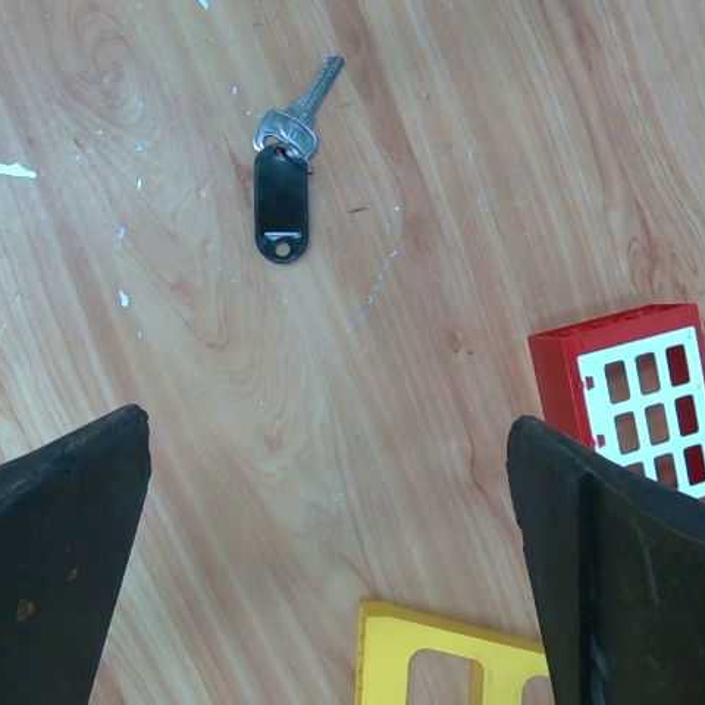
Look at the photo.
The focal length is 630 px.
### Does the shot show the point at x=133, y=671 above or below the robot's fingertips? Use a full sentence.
The point at x=133, y=671 appears below the robot's fingertips in the shot.

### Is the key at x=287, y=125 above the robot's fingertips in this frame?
Yes.

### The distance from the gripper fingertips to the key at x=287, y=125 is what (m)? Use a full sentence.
The key at x=287, y=125 sits 0.157 m from the gripper's fingertips.

